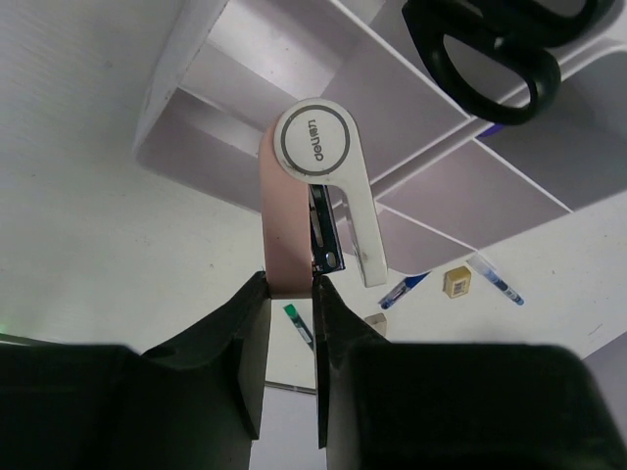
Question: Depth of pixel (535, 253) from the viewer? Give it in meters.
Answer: Roughly 0.422 m.

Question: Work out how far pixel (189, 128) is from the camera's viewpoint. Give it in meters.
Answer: 0.229 m, roughly.

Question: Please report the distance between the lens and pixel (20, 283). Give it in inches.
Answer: I'd say 10.8 in.

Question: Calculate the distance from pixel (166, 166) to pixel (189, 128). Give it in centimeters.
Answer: approx 6.0 cm

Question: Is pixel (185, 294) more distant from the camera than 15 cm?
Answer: Yes.

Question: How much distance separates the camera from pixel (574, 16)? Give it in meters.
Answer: Roughly 0.096 m from the viewpoint.

